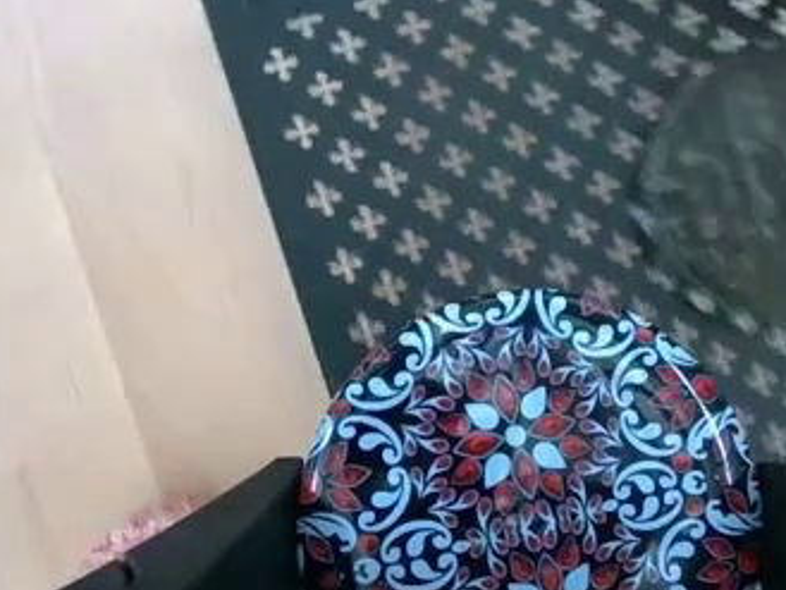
- How big is the gap between the gripper tips and the round patterned holder located at (526, 526) in centimetres?
- About 1.3 centimetres.
